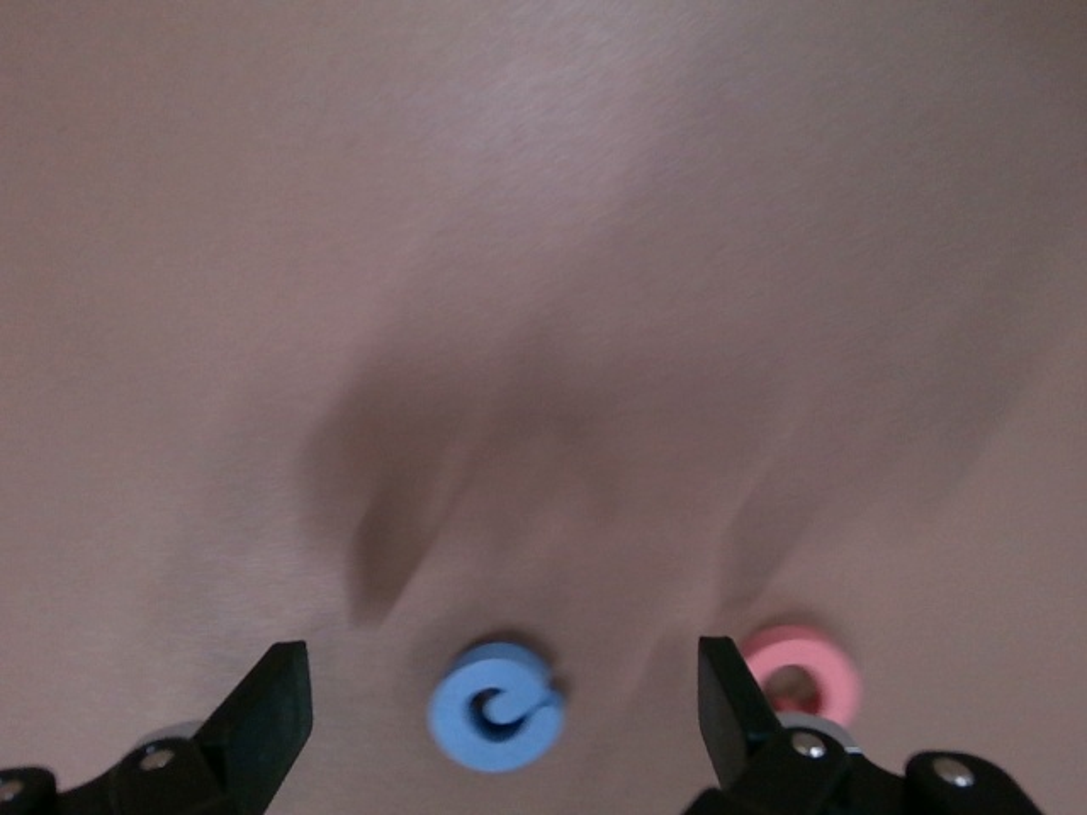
Prompt: What's the range from the camera to the blue round letter near 496,707 in mm?
Response: 165 mm.

Prompt: Check whether the blue round letter near 496,707 measures more than 20 mm from side to side. (Y/N)
Response: Y.

